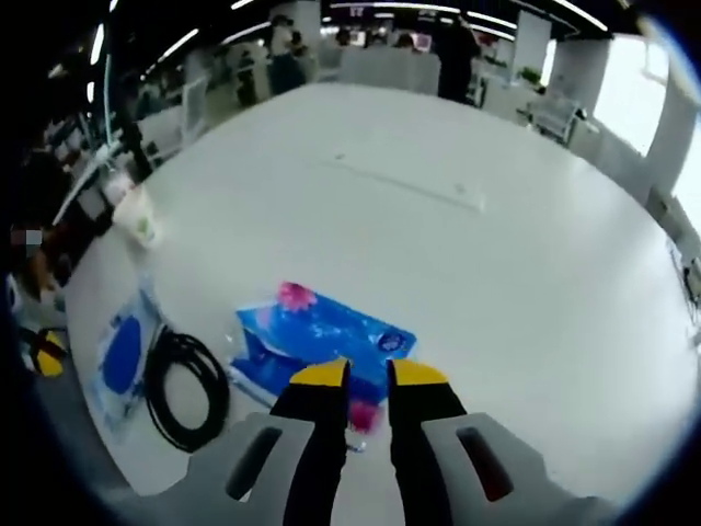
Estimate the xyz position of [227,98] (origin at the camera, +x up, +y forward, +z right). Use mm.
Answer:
(2898, 2958, -2440)

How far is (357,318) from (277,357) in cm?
7.2

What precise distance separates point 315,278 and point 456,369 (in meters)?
0.151

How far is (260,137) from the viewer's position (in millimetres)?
433

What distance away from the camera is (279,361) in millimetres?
159

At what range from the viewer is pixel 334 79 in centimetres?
213.3

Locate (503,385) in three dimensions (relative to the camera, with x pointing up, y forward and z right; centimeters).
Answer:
(-11.1, 15.1, 12.3)

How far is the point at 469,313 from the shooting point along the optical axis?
194 millimetres

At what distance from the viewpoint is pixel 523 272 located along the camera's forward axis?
0.720 ft

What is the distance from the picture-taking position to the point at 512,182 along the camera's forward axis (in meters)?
0.328

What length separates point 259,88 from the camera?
287.8 centimetres

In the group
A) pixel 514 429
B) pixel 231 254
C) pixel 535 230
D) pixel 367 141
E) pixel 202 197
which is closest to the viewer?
pixel 514 429

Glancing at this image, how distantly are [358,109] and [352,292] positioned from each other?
20.75 inches

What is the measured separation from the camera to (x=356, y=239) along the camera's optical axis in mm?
248

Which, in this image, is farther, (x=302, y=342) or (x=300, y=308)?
(x=300, y=308)

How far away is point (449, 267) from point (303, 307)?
0.146m

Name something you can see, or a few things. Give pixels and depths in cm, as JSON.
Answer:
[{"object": "worktop", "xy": [471, 285], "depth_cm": 21.2}, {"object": "blue tissue pack", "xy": [318, 334], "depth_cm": 16.9}]

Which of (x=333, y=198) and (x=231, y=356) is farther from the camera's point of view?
(x=333, y=198)
